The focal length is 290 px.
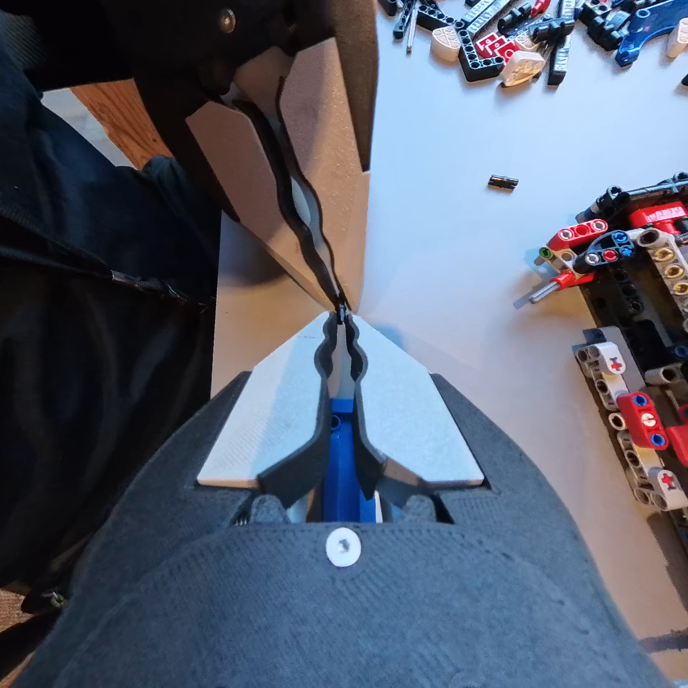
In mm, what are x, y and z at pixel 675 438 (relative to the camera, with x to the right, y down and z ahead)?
(132, 38, 117)

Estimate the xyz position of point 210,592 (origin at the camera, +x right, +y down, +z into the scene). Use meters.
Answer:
(-0.020, 0.038, 0.044)

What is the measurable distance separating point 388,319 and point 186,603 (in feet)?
0.47

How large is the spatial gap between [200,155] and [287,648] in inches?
5.99

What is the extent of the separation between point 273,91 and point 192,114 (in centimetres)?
3.5

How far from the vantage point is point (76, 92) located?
65.2 centimetres

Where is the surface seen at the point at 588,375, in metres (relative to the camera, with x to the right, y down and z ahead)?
(0.122, 0.016, 0.146)

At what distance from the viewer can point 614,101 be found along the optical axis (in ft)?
0.63

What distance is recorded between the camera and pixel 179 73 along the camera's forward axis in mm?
108

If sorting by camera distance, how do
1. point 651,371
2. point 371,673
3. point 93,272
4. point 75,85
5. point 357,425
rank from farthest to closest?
point 75,85 → point 93,272 → point 651,371 → point 357,425 → point 371,673

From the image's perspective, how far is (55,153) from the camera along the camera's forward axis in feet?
0.58

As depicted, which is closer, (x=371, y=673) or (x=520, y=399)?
(x=371, y=673)

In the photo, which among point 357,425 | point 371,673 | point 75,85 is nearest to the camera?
point 371,673

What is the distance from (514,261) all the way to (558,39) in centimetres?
16.6

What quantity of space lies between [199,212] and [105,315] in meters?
0.19

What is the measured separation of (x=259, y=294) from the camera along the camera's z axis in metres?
0.18

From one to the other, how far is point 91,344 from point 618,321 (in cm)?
27.5

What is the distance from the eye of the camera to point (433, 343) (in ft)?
0.53

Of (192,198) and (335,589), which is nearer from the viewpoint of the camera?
(335,589)

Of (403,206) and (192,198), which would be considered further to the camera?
(192,198)

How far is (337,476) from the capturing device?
136 millimetres

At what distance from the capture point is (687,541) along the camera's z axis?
0.398 feet

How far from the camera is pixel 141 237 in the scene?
0.21 m
